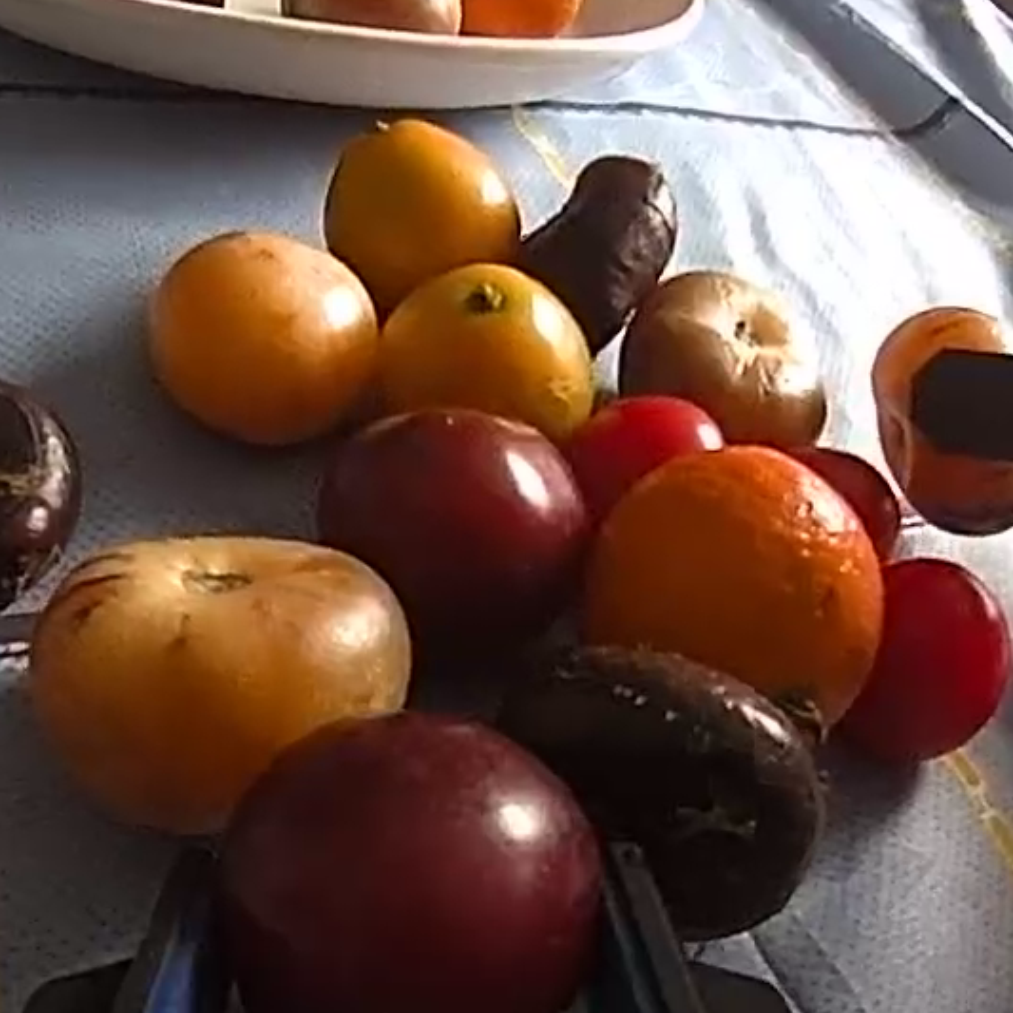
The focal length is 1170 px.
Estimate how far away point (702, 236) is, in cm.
28.7
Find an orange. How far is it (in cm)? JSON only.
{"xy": [736, 578], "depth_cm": 15.0}
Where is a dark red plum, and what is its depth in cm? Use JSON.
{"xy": [413, 892], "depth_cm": 10.4}
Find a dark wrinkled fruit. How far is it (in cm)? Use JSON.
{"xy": [669, 778], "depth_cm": 13.0}
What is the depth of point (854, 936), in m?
0.15
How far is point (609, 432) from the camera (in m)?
0.19
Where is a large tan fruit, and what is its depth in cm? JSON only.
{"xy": [217, 673], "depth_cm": 13.1}
